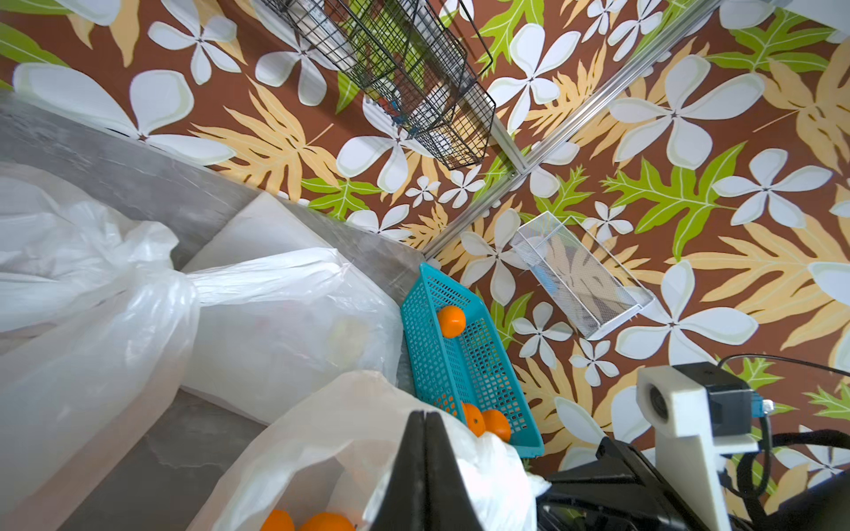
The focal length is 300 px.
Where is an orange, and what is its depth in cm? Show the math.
Location: (453, 319)
Endpoints: (448, 306), (456, 337)
Apparent size = sqrt((456 - 448)^2 + (337 - 306)^2) = 32 px
Physical size ≈ 7.2 cm
Depth = focal length * physical size / apparent size = 300 * 7.2 / 32 = 67.5 cm
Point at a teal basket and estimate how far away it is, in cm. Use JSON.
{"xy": [461, 367], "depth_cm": 71.5}
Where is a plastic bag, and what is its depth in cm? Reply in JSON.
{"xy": [276, 345], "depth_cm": 38.7}
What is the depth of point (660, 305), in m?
0.629
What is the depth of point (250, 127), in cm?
49.3
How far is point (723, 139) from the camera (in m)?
0.622
